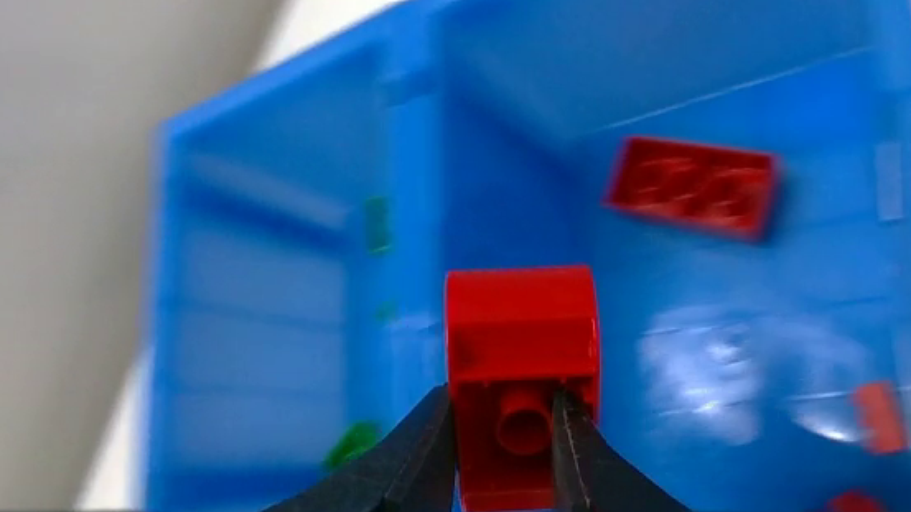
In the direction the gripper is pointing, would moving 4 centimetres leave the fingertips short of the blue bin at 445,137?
yes
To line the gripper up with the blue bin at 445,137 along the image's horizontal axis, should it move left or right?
left
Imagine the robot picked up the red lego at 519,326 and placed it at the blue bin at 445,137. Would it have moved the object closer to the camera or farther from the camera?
farther
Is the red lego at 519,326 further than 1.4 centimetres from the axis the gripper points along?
yes
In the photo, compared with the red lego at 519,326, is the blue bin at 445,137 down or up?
up
